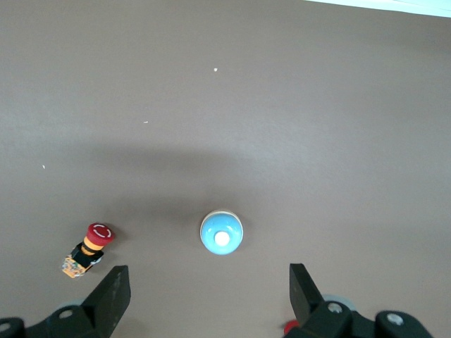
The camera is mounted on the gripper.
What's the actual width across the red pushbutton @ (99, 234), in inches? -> About 1.4 in.
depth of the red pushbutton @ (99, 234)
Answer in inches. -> About 15.1 in.
